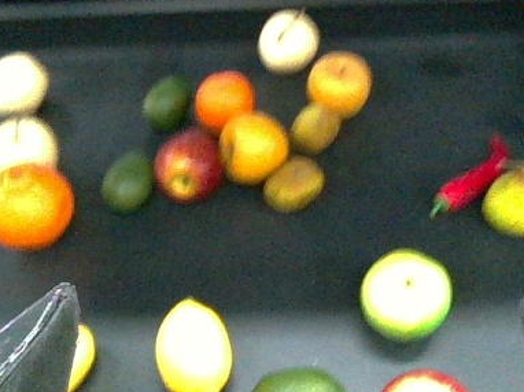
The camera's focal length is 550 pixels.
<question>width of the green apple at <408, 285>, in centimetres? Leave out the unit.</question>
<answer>8.2</answer>
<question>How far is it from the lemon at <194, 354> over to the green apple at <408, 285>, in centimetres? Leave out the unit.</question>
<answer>20.7</answer>
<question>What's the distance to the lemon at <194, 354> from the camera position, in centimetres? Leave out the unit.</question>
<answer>48.4</answer>
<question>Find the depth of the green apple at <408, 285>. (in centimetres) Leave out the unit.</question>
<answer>51.2</answer>
